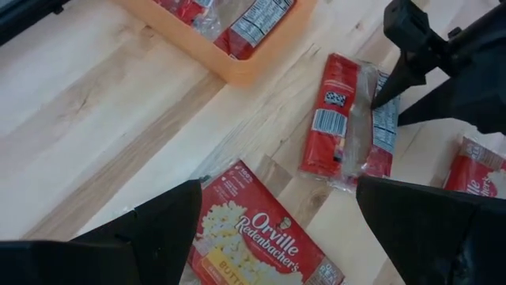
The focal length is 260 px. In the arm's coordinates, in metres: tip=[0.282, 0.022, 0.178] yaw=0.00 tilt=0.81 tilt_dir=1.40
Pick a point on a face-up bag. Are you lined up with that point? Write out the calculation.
Face-up bag: pixel (261, 242)
Where the gripper would land, going straight down: (236, 235)
Error right in the picture: about 0.026 m
Error up in the picture: about -0.007 m
Picture right, in the arm's axes = (cos(yaw), sin(yaw)) = (cos(0.00), sin(0.00)) = (1.000, 0.000)
Picture up, in the arm's axes = (-sin(yaw), cos(yaw)) = (0.000, 1.000)
Move = error right * picture right + error up * picture up = 0.026 * (1.000, 0.000) + (-0.007) * (0.000, 1.000) = (0.026, -0.007) m
Target = tip + move = (0.282, 0.022) + (0.026, -0.007) = (0.308, 0.015) m
Distance to move = sqrt(0.026^2 + (-0.007)^2) = 0.027 m
Lined up (within 0.02 m)? 0.027 >= 0.02, so no
